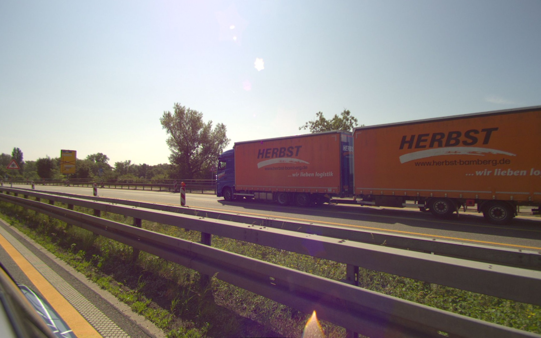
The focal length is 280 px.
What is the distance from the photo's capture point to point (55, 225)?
26.3 feet

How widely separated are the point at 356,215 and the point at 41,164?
85390mm

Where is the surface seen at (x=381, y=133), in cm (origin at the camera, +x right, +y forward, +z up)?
(531, 1294, 154)

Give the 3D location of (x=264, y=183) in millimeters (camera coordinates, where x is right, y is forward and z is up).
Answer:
(-124, 17515, -939)

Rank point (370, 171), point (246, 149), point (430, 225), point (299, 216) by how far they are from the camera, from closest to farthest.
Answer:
point (430, 225) < point (299, 216) < point (370, 171) < point (246, 149)

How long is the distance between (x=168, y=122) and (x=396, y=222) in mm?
37850

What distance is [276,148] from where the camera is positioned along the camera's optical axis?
16876 mm

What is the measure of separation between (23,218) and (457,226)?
15.3 metres

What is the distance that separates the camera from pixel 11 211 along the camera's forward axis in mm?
11699

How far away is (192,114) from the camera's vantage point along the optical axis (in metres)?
40.9

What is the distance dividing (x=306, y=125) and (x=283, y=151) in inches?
492

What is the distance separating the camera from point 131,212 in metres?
10.4

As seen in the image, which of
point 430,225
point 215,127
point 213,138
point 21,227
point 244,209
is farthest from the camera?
point 215,127

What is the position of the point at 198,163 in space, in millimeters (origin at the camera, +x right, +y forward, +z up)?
(-9796, 40382, 587)

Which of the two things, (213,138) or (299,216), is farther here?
(213,138)

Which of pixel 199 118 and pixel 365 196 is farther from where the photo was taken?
pixel 199 118

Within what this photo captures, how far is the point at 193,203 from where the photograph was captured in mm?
20290

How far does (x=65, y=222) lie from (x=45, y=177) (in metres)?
79.4

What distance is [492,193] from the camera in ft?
33.6

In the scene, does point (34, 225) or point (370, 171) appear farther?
point (370, 171)

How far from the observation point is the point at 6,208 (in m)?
12.8

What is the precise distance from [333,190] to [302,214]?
2159 millimetres

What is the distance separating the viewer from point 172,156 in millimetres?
39722
